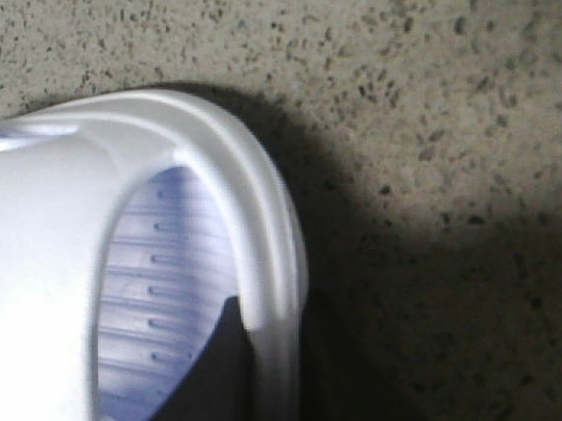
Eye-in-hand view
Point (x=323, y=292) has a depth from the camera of 13.4 cm.
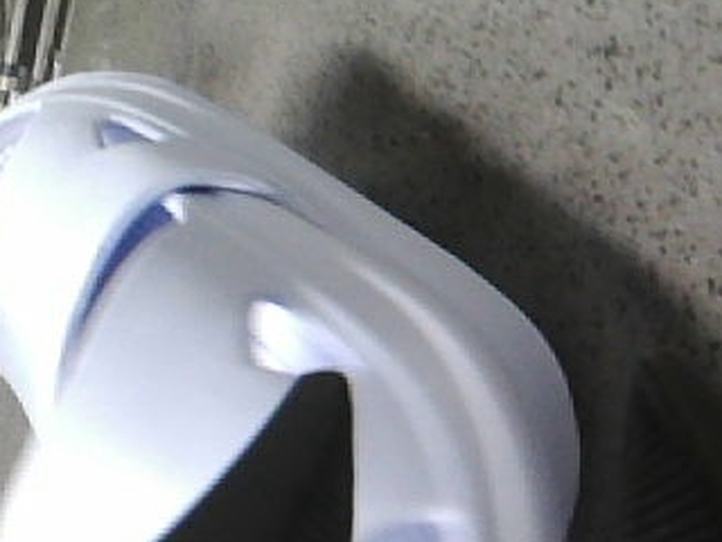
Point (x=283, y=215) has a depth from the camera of 25.5 cm.
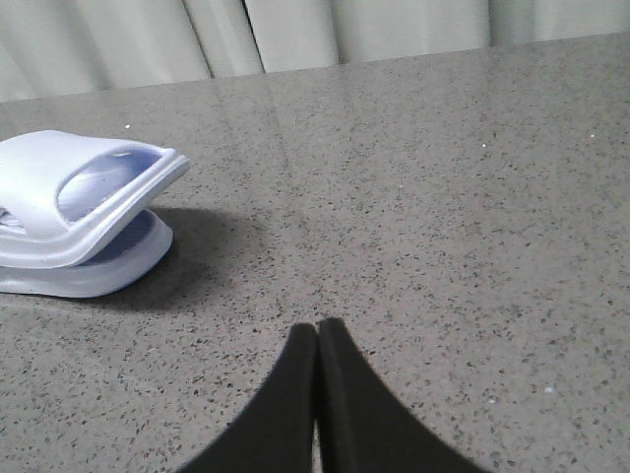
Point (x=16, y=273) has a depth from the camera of 31.9 cm.
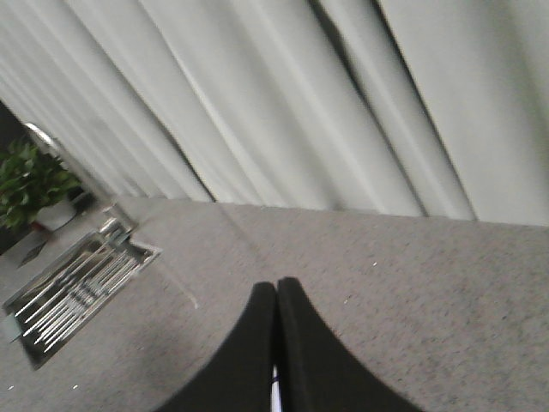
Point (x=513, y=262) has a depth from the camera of 45.8 cm.
